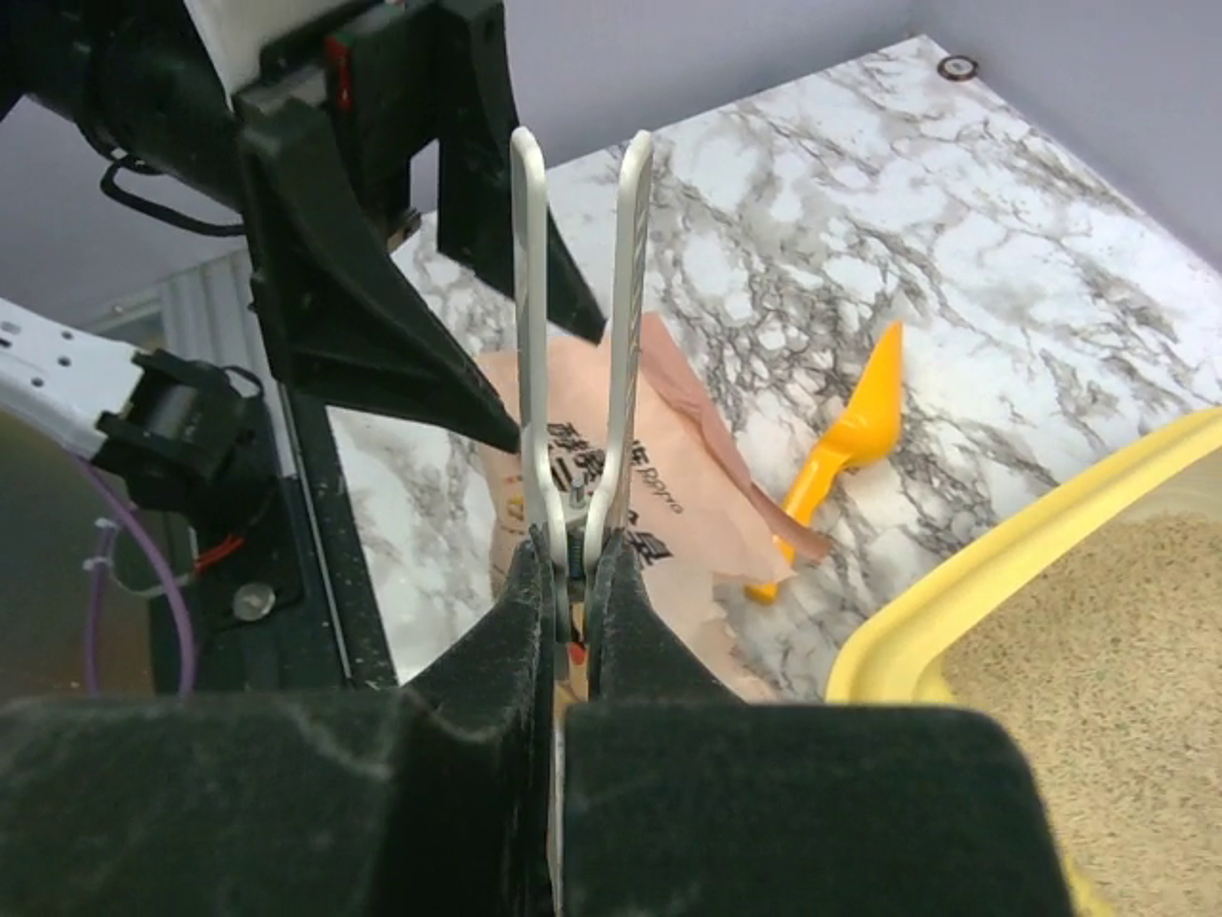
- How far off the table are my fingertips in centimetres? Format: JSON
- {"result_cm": 35.2}
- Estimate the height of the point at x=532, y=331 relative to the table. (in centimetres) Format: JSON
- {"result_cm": 39.0}
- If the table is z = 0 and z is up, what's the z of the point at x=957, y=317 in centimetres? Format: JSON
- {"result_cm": 0.0}
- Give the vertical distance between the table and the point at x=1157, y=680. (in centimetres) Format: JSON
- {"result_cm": 3.3}
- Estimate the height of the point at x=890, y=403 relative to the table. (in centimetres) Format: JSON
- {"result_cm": 5.1}
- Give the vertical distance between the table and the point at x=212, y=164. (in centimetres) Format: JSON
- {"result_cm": 35.6}
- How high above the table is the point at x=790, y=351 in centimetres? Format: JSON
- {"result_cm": 0.0}
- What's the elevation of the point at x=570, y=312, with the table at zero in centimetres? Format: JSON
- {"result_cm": 27.3}
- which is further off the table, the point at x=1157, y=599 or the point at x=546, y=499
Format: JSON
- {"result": "point at x=546, y=499"}
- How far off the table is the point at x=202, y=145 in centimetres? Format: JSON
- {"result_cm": 36.0}
